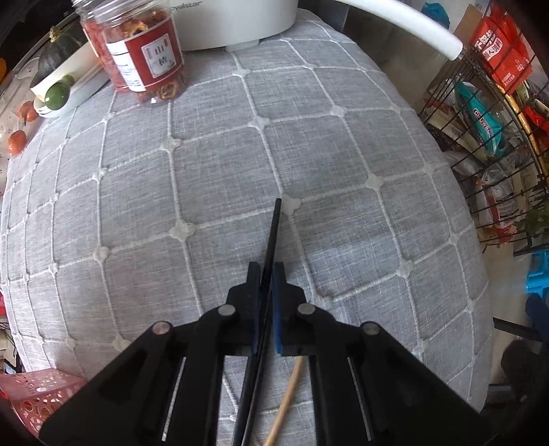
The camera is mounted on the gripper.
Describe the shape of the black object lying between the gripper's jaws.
It is a long, thin, straight stick that narrows towards its far end.

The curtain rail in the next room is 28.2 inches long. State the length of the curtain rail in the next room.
The curtain rail in the next room is 28.2 inches long.

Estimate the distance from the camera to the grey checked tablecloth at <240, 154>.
Looks like 148 millimetres.

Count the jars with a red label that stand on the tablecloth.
One jar

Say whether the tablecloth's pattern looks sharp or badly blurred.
Fairly sharp

